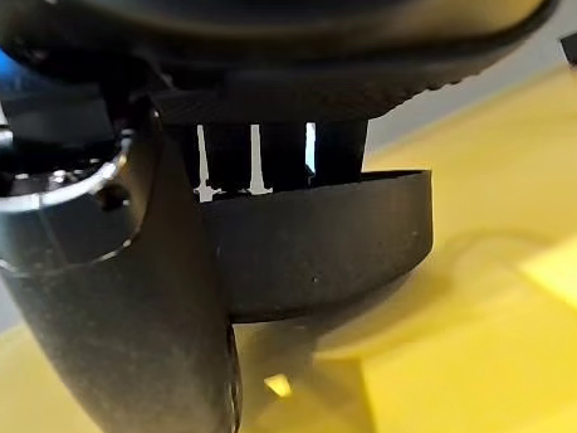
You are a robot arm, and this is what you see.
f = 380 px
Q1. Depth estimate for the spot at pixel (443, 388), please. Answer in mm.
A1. 109 millimeters

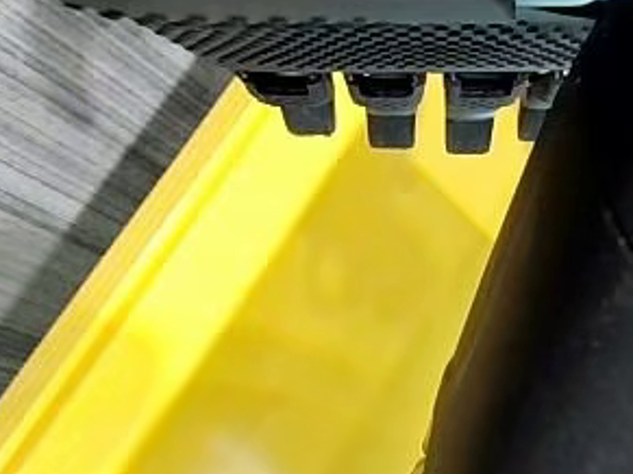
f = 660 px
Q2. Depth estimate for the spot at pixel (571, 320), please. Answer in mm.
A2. 66 millimeters

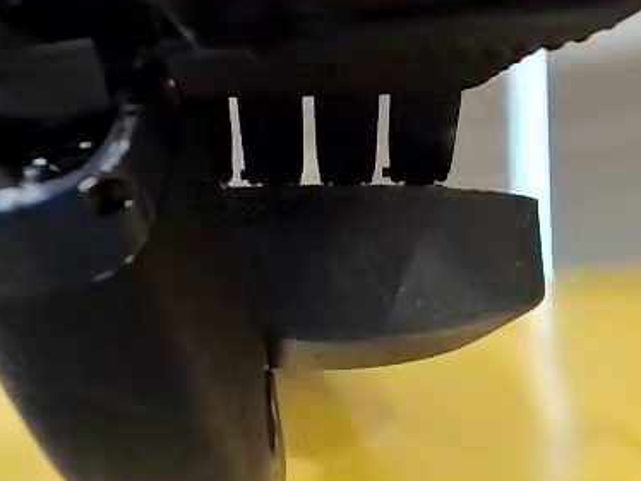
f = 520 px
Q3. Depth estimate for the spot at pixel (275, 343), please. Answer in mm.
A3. 79 millimeters

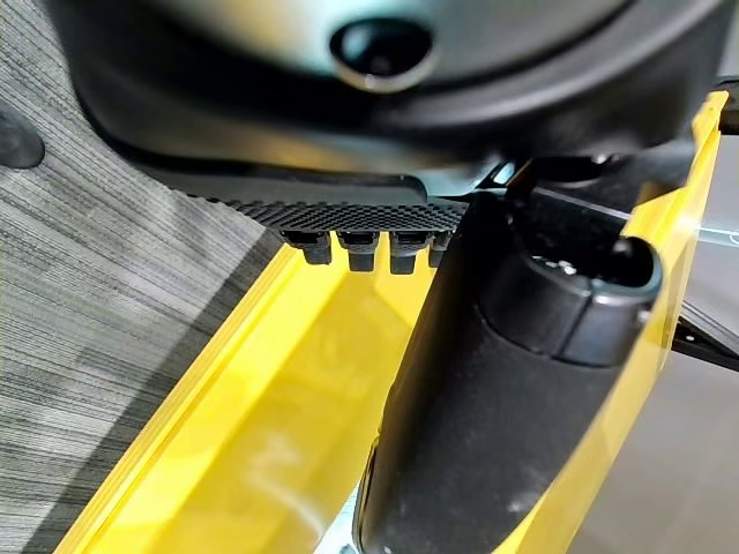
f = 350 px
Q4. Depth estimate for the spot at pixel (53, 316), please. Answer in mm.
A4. 516 millimeters

